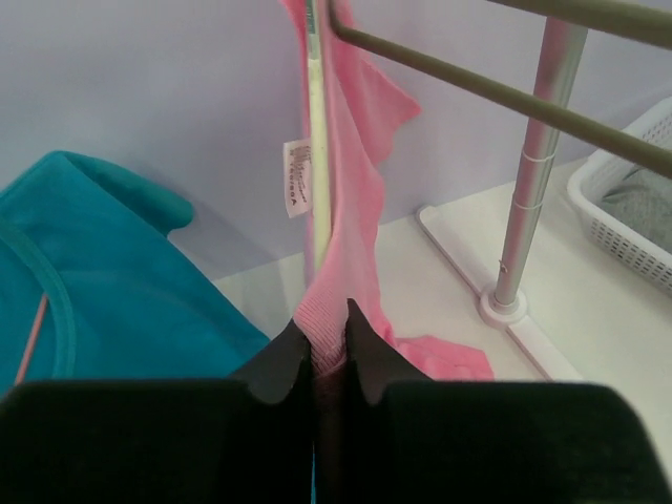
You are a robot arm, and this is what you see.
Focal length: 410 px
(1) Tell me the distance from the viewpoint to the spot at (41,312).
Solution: 12.1 inches
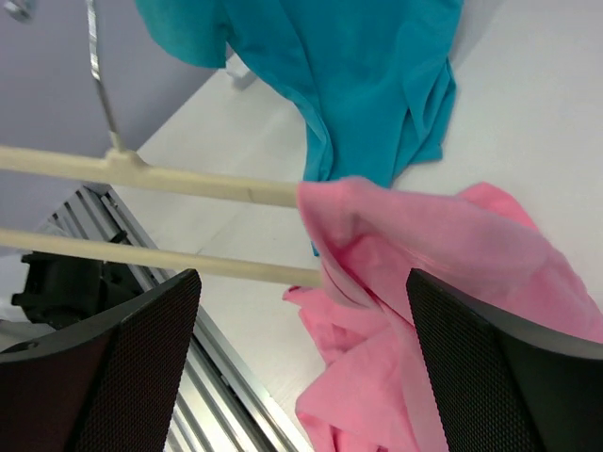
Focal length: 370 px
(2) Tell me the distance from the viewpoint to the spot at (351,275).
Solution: 7.0 inches
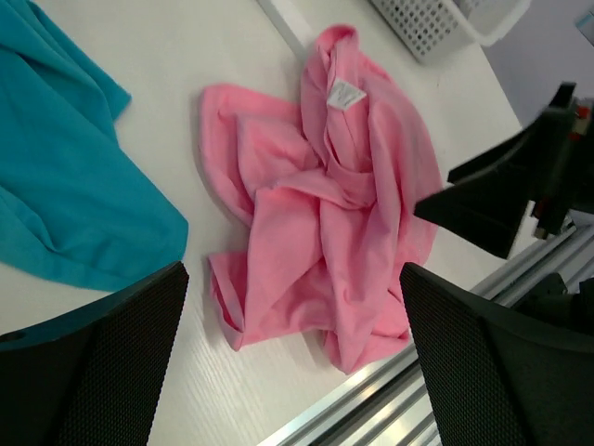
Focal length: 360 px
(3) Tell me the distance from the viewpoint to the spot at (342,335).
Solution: 12.5 inches
